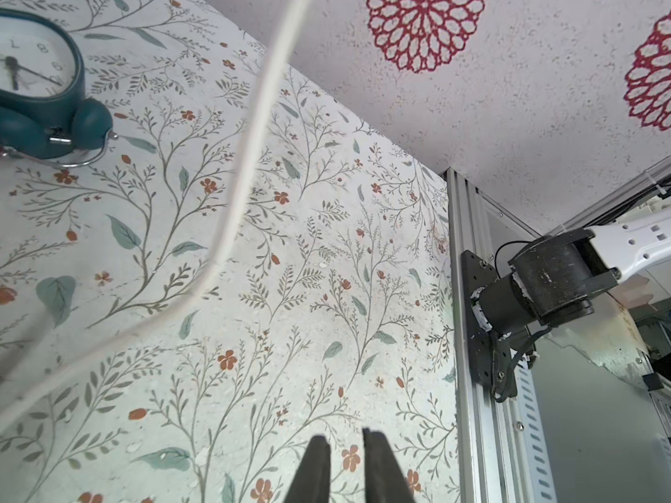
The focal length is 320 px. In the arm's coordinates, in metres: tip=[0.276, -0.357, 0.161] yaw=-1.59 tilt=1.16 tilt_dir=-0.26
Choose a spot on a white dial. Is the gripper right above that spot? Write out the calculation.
White dial: pixel (4, 81)
Spot straight below the gripper: (356, 448)
Gap right in the picture ~ -0.199 m
Gap up in the picture ~ 0.193 m
Picture right, in the arm's axes = (cos(yaw), sin(yaw)) = (cos(-1.59), sin(-1.59)) = (-0.019, -1.000)
Picture up, in the arm's axes = (-sin(yaw), cos(yaw)) = (1.000, -0.019)
Move = gap right * picture right + gap up * picture up = -0.199 * (-0.019, -1.000) + 0.193 * (1.000, -0.019) = (0.197, 0.195) m
Goal = tip + move = (0.276, -0.357) + (0.197, 0.195) = (0.473, -0.162) m
Length of the move = sqrt(0.197**2 + 0.195**2) = 0.277 m
Lined up (within 0.02 m)? 0.277 >= 0.02, so no
